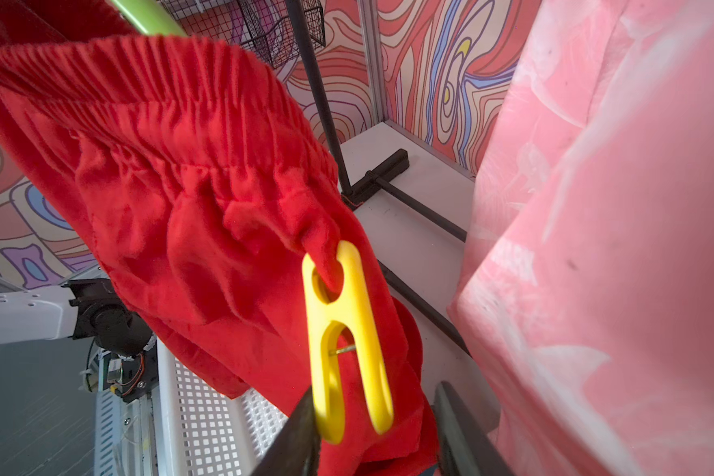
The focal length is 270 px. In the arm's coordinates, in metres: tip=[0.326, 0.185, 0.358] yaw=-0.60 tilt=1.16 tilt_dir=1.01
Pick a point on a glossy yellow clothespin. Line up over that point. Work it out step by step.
Glossy yellow clothespin: pixel (347, 312)
Spot straight below the gripper: (378, 399)
Offset right in the picture ≈ -0.007 m
Offset up in the picture ≈ 0.015 m
Picture right, in the arm's axes = (cos(yaw), sin(yaw)) = (cos(-0.60), sin(-0.60)) = (0.825, -0.565)
Picture up, in the arm's axes = (-sin(yaw), cos(yaw)) = (0.565, 0.825)
Move = offset right × picture right + offset up × picture up = -0.007 × (0.825, -0.565) + 0.015 × (0.565, 0.825) = (0.003, 0.016) m
Goal = tip + move = (0.326, 0.185) + (0.003, 0.016) = (0.329, 0.201) m
Distance to move = √(0.003² + 0.016²) = 0.016 m
Already lined up (within 0.02 m)? 0.016 < 0.02, so yes
